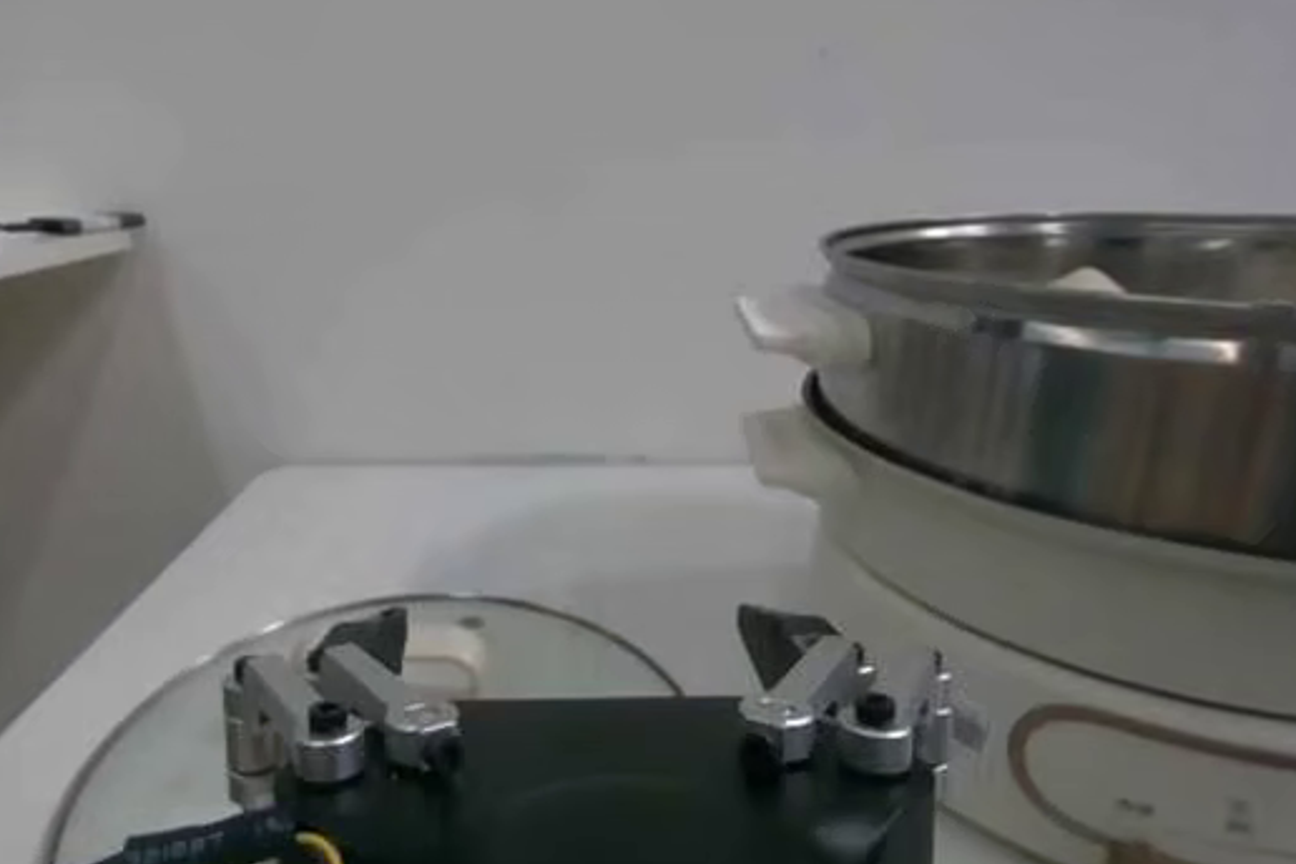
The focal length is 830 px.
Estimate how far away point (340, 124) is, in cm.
64.7
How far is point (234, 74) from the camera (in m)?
0.64
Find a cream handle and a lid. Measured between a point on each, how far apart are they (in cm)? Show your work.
Cream handle: pixel (802, 325), depth ≈ 33.4 cm
Lid: pixel (141, 797), depth ≈ 36.1 cm
Offset across the image ≈ 34.8 cm
Depth offset = 36.1 − 33.4 = 2.7 cm
Total distance = √(offset across the image² + depth offset²) = √(34.8² + 2.7²) = 34.9 cm
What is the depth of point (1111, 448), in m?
0.25
